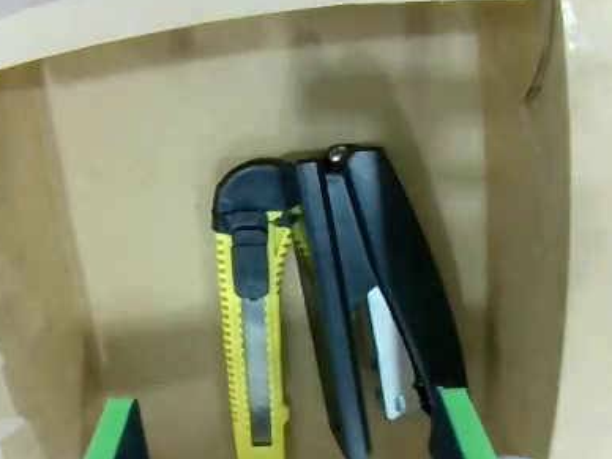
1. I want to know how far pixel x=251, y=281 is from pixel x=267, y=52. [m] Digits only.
0.090
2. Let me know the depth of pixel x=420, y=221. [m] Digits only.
0.227
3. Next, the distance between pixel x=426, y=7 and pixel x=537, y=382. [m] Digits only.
0.139
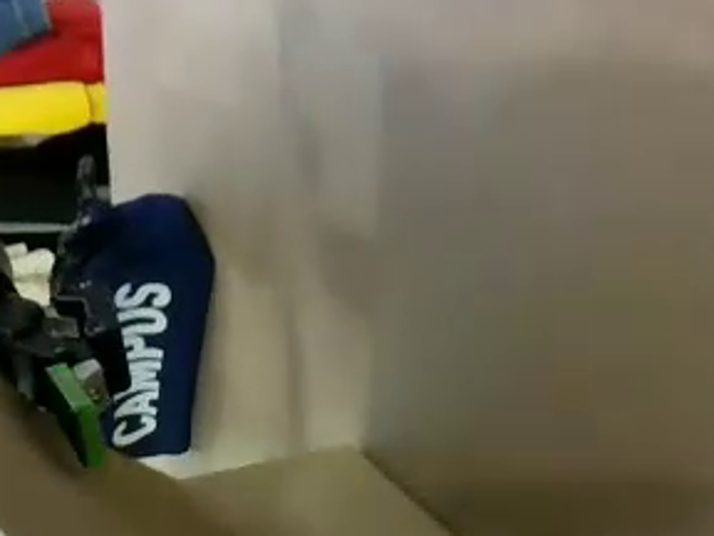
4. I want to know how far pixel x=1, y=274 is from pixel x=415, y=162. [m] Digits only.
0.178
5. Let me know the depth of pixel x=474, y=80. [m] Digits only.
0.299
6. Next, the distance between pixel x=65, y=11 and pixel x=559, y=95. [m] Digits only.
1.660
